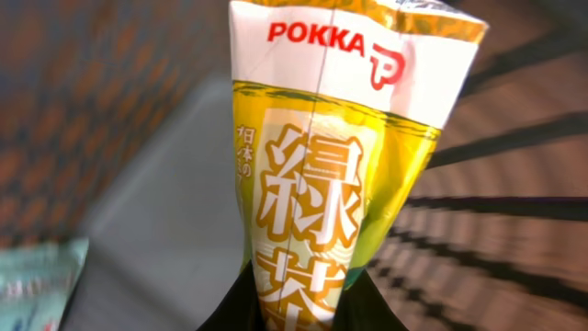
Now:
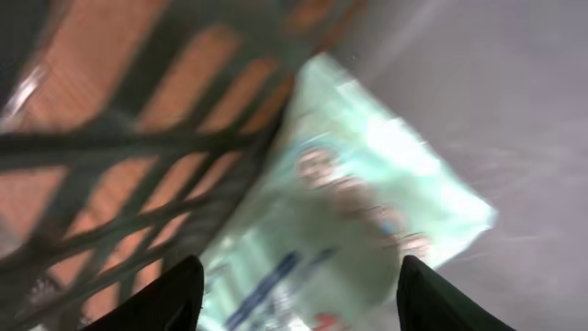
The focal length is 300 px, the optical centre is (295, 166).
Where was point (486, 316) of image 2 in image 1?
on the gripper
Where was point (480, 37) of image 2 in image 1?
[143, 209]
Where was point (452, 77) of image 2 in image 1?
[135, 223]
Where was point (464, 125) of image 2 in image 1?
[141, 242]
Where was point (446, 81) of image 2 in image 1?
[133, 225]
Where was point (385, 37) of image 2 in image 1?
[107, 209]
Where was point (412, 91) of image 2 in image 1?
[120, 229]
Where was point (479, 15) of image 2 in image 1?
[142, 201]
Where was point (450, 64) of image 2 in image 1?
[134, 219]
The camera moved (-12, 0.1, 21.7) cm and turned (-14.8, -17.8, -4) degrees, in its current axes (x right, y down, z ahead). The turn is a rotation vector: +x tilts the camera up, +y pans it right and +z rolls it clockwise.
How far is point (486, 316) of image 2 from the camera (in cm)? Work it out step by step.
Same point in image 1: it moves with the camera, so can't triangulate
Depth ≈ 6.0 cm
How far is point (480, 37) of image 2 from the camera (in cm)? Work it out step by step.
Same point in image 1: (143, 209)
Lens distortion: small
Without the rotation = (143, 209) rotated by (14.8, 17.8, 4) degrees = (248, 124)
Disparity in x = 248 - 480 = -232 px
Pixels from centre = 248 - 295 = -47 px
Depth = (focal length · move right - pixels from centre · move ahead) / disparity = (300 · (-12) - (-47) · 21.7) / (-232) = (-3600 - (-1019.9)) / (-232) = -2580.1 / (-232) = 11.1 cm
